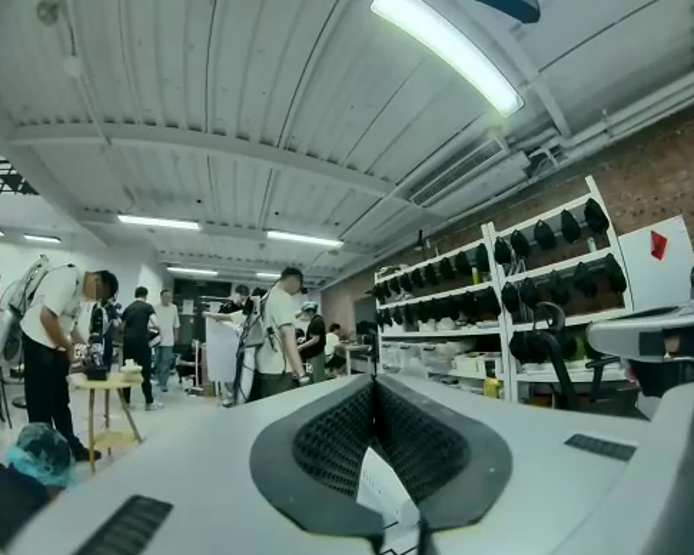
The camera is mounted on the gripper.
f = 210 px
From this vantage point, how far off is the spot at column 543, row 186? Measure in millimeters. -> 1820
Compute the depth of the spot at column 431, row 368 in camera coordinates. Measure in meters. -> 2.334
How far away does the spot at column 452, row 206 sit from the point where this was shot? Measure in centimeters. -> 272.0
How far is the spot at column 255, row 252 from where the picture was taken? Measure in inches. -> 188.9
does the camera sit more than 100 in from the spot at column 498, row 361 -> no
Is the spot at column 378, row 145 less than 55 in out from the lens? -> no
